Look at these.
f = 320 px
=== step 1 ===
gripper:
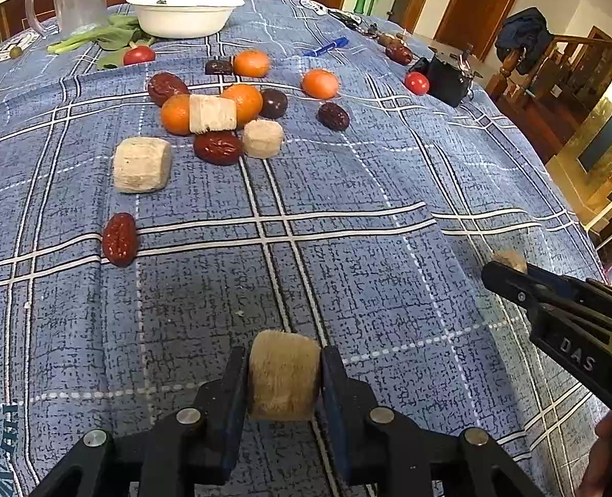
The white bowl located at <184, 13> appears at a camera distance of 265 millimeters.
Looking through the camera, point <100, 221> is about 153 millimeters away.
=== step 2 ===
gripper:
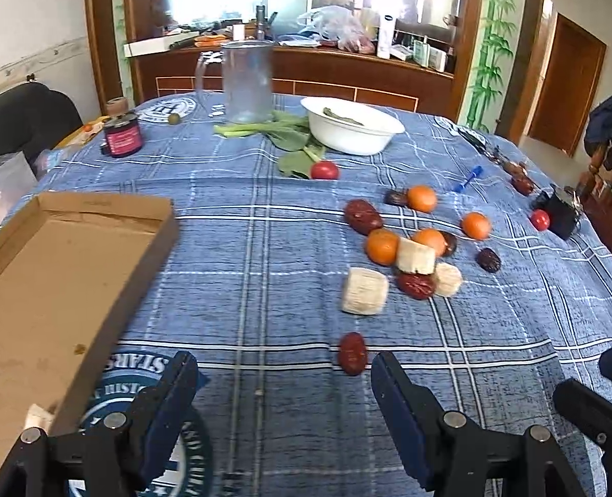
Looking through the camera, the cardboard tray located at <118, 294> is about 181 millimeters away.
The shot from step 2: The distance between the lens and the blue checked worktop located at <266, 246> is 280 millimeters.
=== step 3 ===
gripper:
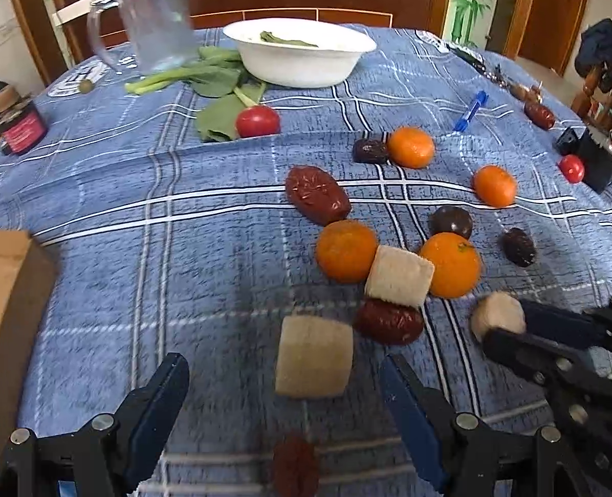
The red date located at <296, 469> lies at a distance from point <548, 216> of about 253 millimeters.
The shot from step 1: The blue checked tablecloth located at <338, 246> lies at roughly 180 millimeters from the camera.
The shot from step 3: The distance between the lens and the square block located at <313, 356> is 116 millimeters.
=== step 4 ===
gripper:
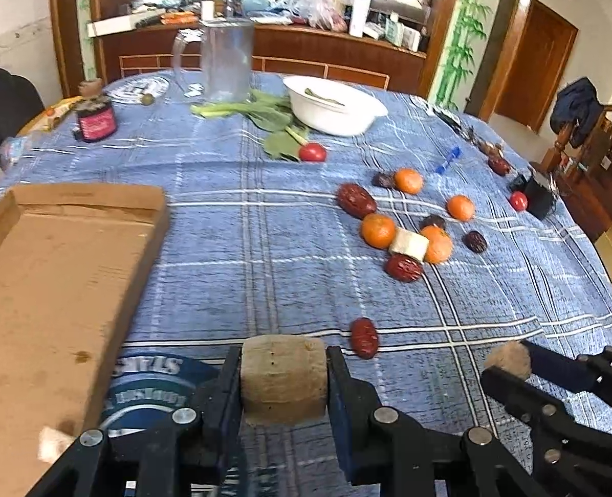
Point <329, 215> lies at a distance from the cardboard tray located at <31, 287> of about 284 millimeters.
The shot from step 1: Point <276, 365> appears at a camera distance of 101 millimeters.
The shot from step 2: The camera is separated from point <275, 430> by 162 millimeters.
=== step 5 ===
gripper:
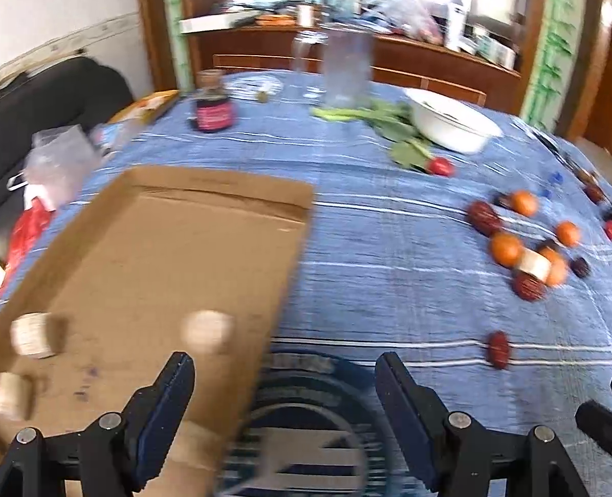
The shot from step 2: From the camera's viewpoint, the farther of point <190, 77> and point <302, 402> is point <190, 77>.
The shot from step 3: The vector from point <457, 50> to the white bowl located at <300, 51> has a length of 344 millimeters.
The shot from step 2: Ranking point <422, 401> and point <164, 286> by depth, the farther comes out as point <164, 286>.
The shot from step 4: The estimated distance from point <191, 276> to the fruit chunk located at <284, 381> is 160 millimeters.
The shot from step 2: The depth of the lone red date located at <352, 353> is 194 millimeters.
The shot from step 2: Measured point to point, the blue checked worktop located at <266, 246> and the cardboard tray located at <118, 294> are 137 millimeters apart.
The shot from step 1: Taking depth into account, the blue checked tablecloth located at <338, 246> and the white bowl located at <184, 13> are 321 millimeters apart.
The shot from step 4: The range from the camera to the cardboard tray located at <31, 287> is 189 millimeters.
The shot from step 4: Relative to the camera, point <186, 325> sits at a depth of 202 millimeters.
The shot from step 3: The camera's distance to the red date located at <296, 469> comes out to 101 millimeters.
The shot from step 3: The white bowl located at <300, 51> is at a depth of 233 millimeters.
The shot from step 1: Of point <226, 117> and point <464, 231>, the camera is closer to point <226, 117>.
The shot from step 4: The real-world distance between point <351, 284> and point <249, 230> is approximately 99 millimeters.
